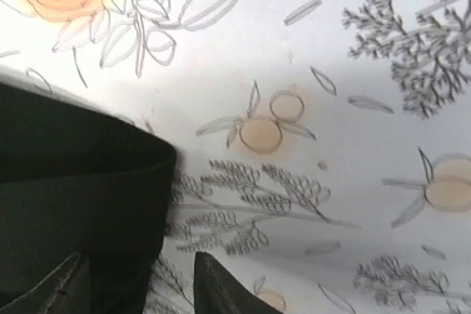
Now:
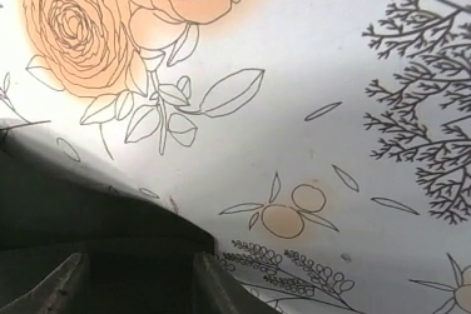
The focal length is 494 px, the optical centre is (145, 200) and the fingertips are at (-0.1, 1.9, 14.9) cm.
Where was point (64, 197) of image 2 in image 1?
[36, 128]
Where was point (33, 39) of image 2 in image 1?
out of view
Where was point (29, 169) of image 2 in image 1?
out of view
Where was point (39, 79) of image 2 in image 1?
[9, 5]
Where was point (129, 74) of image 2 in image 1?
out of view
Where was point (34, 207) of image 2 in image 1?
[3, 142]
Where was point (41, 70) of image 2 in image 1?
out of view
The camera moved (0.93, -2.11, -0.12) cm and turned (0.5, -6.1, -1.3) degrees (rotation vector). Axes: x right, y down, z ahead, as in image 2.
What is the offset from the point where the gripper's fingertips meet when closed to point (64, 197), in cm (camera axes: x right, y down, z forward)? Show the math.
Match in image 1: (36, 128)
Lens distortion: small
With the camera's turn undone = (36, 128) rotated by (-0.5, 6.1, 1.3) degrees = (92, 132)
Shift in y = 132 - 197 = -65 px
Pixels from centre = 132 - 200 = -68 px
Depth = (focal length × move down - pixels from centre × move ahead) / shift = (494 × (-2.11) - (-68) × (-0.12)) / (-65) = (-1042.34 - 8.16) / (-65) = -1050.5 / (-65) = 16.2 cm
Right of the camera = (x - centre x) × depth / focal length = (64 - 145) × 16.2 / 494 = -2.7 cm
Down from the camera = (y - centre y) × depth / focal length = (197 - 200) × 16.2 / 494 = -0.1 cm
Offset = (right, down, depth) - fingertips = (-2.7, -0.1, 16.2) - (-0.1, 1.9, 14.9) = (-2.6, -2.0, 1.3) cm
If I closed now, would that point be between the fingertips? no
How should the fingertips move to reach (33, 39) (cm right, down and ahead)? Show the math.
Match in image 1: out of view, so can't triangulate
Estimated depth ≈ 14.8 cm
Right of the camera = (x - centre x) × depth / focal length = (33 - 145) × 14.8 / 494 = -3.4 cm
Down from the camera = (y - centre y) × depth / focal length = (39 - 200) × 14.8 / 494 = -4.8 cm
Offset = (right, down, depth) - fingertips = (-3.4, -4.8, 14.8) - (-0.1, 1.9, 14.9) = (-3.3, -6.7, -0.1) cm
If I closed now, would that point be between the fingertips? no
